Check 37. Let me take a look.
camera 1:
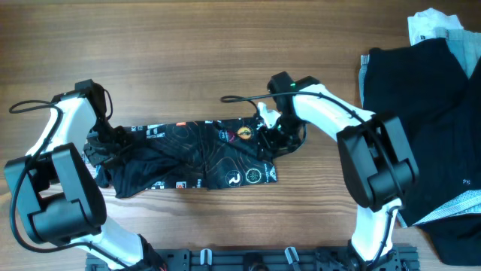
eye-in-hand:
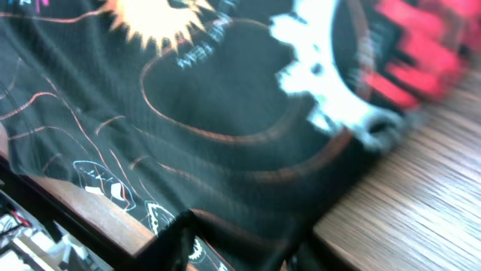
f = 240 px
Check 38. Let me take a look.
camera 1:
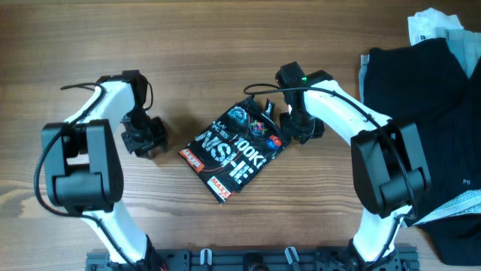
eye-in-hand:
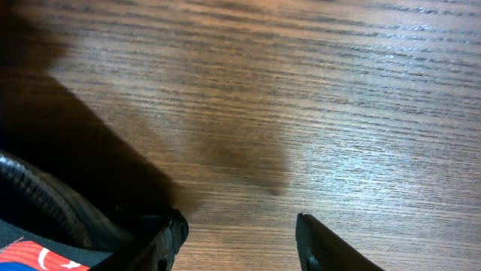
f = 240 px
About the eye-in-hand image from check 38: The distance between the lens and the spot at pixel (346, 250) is 0.063 metres.
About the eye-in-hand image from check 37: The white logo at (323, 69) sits 0.056 metres from the camera.
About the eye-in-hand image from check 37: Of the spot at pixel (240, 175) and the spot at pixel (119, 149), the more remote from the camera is the spot at pixel (119, 149).
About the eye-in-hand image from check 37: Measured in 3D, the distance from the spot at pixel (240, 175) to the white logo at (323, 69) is 0.047 metres.
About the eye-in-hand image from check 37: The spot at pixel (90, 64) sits 0.100 metres from the camera.
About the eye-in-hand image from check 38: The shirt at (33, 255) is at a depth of 0.102 metres.
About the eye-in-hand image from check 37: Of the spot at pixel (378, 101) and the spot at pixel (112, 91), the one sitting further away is the spot at pixel (112, 91).
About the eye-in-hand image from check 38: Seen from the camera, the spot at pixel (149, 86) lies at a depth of 0.079 metres.
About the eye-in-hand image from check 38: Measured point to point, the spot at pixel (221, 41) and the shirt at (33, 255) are 0.117 metres apart.
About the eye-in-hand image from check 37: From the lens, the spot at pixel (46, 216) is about 0.276 metres away.
